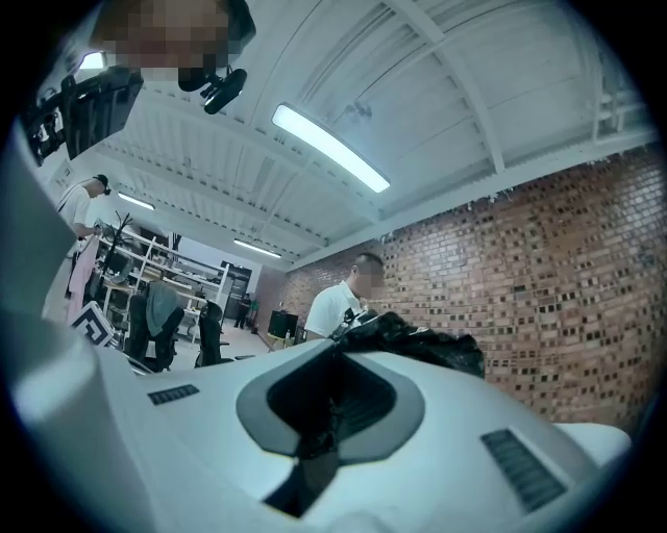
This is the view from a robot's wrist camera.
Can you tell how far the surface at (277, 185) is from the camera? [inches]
Approx. 78.4 in
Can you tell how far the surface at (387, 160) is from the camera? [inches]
Approx. 55.4 in
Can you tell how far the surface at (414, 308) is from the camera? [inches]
Approx. 54.6 in
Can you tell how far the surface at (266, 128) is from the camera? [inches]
Approx. 47.5 in
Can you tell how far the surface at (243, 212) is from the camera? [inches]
Approx. 93.4 in
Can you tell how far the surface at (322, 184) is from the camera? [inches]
Approx. 66.8 in
